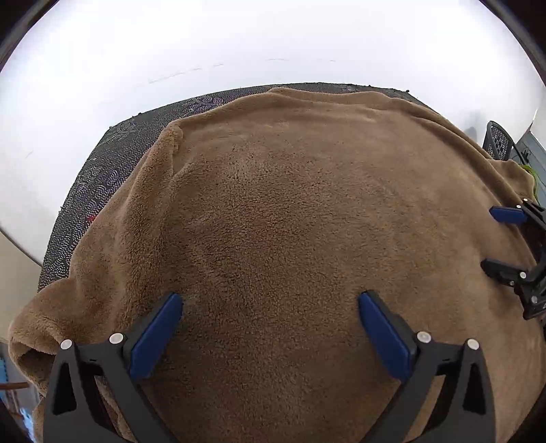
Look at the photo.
How distant is the spot at pixel (237, 144) from the spot at pixel (381, 250)? Answer in cm. Answer: 14.0
What's the camera's distance to the dark dotted mat @ (102, 177)? Answer in cm. If something is missing from the image, reply unknown. Answer: 18.1
What is the true 3D distance from the spot at pixel (311, 174) to the brown fleece garment @ (290, 211)? Answer in cm. If something is missing from the image, reply unknown. Answer: 4.0
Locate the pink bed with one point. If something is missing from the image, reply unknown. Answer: unknown
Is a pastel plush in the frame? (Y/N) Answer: N
Please report the distance between the lens and the spot at pixel (143, 209). Answer in cm. Answer: 12.2
